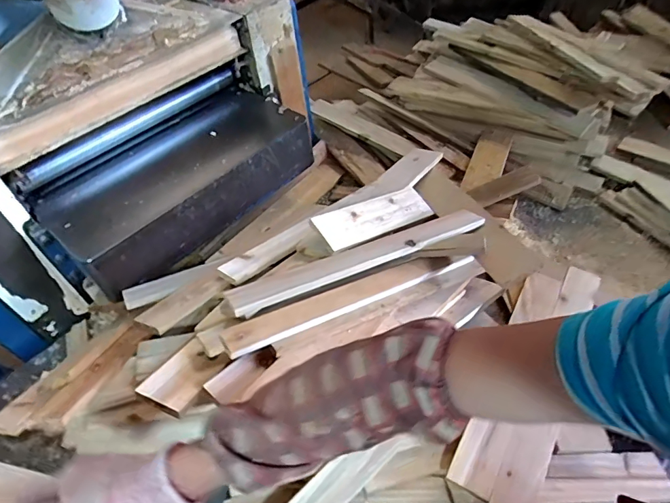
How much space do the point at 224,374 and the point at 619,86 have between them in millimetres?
939

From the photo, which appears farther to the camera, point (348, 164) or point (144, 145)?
point (348, 164)

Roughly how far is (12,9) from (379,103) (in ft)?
2.76

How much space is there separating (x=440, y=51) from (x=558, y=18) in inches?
18.82

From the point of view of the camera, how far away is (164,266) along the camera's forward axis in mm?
860

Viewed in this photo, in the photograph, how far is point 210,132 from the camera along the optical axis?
0.95 m

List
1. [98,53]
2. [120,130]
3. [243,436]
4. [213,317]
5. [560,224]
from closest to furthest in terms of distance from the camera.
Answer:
[243,436], [213,317], [98,53], [120,130], [560,224]

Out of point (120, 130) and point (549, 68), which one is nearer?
point (120, 130)

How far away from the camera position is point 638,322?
24.7 cm

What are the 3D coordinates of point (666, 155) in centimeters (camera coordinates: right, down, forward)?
(82.0, -23.6, 108.7)

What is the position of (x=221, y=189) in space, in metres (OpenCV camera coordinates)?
(-0.222, -0.121, 0.857)

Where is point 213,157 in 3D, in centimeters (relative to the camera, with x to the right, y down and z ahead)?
(-25.0, -19.3, 90.3)

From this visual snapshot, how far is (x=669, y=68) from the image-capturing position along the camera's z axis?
1.11 m

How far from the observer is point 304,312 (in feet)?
2.21

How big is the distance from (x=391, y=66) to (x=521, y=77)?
1.32 m

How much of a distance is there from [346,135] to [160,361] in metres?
0.79

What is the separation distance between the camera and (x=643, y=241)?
38.06 inches

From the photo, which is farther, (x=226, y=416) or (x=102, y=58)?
(x=102, y=58)

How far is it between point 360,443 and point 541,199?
0.89 m

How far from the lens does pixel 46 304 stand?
89.2 centimetres

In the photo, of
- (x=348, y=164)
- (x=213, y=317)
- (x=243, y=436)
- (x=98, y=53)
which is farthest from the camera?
(x=348, y=164)

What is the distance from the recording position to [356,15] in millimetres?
2528

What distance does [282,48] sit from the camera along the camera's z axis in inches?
39.57
